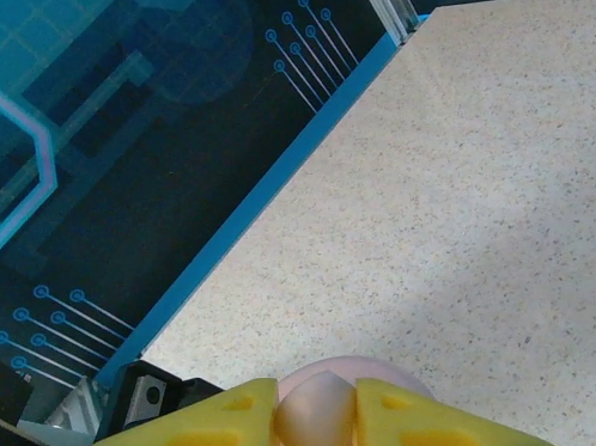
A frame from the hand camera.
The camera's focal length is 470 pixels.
Quick one: depth of the spot at pixel x=500, y=390? I need it in millimetres. Tell me briefly. Looking through the camera, the spot at pixel x=500, y=390 is about 319 millimeters away.
Quick one: depth of the spot at pixel x=515, y=362? I need it in millimetres. Tell me briefly. Looking through the camera, the spot at pixel x=515, y=362 is about 325 millimeters away.
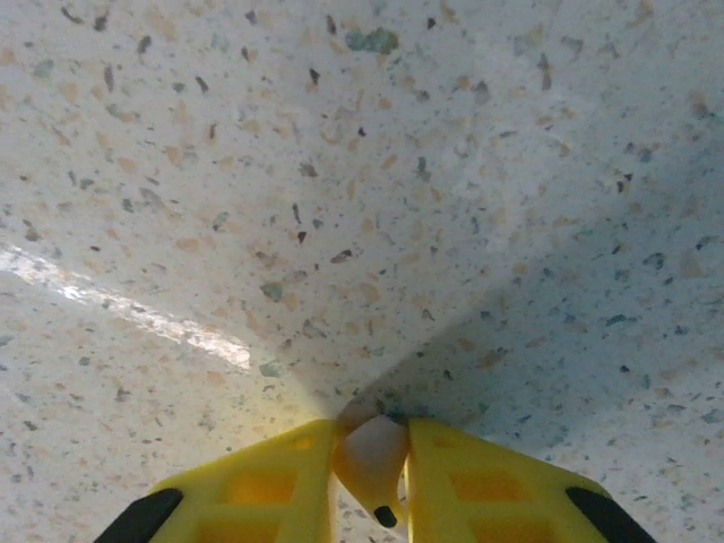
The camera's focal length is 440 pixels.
Quick one: depth of the spot at pixel x=268, y=338? I need it in millimetres. Tell me briefly. Looking through the camera, the spot at pixel x=268, y=338 is about 84 millimeters away.
Quick one: depth of the spot at pixel x=97, y=407? I need it in millimetres. Tell me briefly. Looking through the camera, the spot at pixel x=97, y=407 is about 91 millimeters away.
